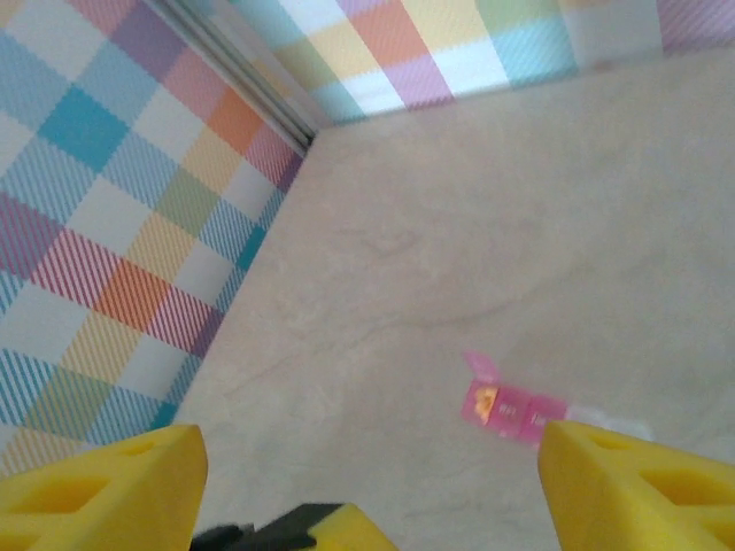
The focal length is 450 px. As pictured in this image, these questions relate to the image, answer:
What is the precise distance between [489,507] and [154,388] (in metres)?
0.571

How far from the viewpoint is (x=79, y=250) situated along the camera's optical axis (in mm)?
636

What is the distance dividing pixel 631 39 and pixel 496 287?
0.316 m

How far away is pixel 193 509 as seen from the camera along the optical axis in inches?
3.50

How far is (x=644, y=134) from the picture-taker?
45.6 centimetres

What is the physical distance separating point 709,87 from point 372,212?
398mm

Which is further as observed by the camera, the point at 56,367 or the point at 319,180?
the point at 319,180

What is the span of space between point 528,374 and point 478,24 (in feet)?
1.391

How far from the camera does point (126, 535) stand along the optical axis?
0.066m

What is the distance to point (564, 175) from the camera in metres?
0.489

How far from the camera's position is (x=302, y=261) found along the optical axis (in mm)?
687

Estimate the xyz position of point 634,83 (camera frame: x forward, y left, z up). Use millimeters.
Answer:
(494, -301, 214)

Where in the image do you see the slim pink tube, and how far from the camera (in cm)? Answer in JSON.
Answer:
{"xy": [511, 408], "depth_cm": 38.1}

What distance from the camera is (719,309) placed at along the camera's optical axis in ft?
1.136

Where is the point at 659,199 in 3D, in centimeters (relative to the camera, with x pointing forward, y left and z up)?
(41.5, -27.6, 7.2)

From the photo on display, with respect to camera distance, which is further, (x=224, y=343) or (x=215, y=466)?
(x=224, y=343)

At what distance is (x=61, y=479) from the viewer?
71 millimetres

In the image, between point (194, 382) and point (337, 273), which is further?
point (194, 382)
